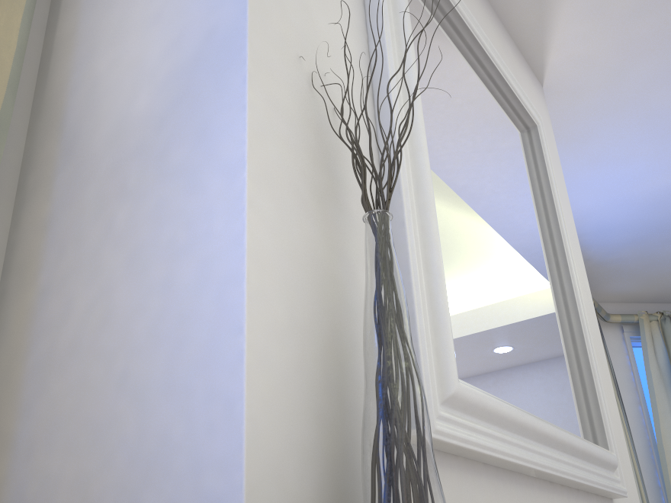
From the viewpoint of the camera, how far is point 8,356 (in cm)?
74

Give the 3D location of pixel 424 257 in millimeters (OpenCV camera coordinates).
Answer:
(109, 7, 825)

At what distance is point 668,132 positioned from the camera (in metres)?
2.30

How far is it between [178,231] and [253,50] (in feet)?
0.66

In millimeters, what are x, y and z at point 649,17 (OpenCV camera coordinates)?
(849, -632, 1831)

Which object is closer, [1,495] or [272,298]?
[272,298]

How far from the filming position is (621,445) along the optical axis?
5.01 ft

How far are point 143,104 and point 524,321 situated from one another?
718mm

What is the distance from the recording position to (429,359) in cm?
75

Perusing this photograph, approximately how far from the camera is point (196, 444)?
53cm

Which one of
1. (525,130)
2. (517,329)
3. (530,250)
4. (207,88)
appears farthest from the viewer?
(525,130)

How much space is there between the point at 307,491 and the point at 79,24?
0.71 metres

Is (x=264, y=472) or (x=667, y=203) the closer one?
(x=264, y=472)

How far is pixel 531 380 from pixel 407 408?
591 millimetres

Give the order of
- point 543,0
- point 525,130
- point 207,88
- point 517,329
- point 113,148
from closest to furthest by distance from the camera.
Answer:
point 207,88, point 113,148, point 517,329, point 525,130, point 543,0

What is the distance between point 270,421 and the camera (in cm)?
53

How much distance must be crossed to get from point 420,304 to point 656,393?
3081 millimetres

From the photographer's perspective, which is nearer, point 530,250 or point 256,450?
point 256,450

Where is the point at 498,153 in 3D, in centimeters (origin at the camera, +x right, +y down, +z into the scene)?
(32, -19, 134)

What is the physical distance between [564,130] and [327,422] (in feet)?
6.30

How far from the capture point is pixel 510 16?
5.92 ft

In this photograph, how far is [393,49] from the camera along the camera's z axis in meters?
0.96

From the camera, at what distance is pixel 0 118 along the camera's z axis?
0.80 metres
